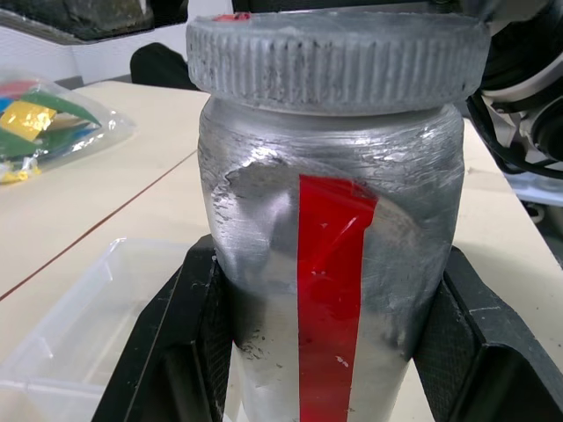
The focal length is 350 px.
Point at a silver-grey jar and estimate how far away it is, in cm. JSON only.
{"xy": [333, 220], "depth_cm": 5.7}
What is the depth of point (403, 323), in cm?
6.8
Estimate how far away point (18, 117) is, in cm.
36.0
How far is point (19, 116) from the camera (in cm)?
36.1
